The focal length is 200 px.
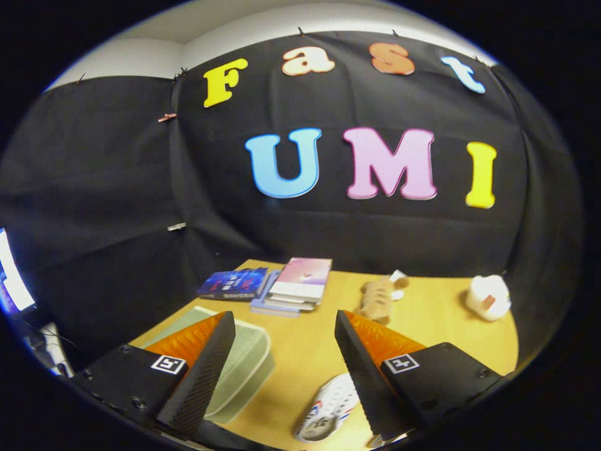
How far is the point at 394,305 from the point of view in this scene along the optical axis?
1.933 feet

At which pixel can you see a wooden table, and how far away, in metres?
(435, 315), 0.487 metres

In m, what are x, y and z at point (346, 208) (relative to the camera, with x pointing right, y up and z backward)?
(0.193, 0.081, -0.845)

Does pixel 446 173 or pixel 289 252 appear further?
pixel 289 252

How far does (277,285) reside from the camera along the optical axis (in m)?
0.638

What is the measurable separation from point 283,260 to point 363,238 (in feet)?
1.437

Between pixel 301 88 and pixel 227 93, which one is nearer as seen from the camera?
pixel 301 88

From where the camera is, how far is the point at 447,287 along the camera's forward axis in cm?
61.1

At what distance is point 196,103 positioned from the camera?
891 mm

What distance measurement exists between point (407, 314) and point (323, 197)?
612mm

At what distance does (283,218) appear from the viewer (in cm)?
96.3

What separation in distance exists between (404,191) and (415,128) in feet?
1.017

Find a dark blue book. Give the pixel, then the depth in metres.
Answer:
(235,283), 0.729 metres

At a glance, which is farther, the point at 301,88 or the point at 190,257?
the point at 190,257

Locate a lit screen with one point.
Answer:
[9, 271]

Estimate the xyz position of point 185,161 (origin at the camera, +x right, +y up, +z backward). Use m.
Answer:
(-0.671, 0.441, -1.027)

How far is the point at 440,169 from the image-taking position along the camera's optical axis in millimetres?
656

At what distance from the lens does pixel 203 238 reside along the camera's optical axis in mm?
1161

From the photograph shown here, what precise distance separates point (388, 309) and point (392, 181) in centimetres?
53.8

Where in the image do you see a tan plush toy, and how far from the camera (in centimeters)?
[379, 299], 55.5 centimeters

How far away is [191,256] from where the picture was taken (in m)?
1.132
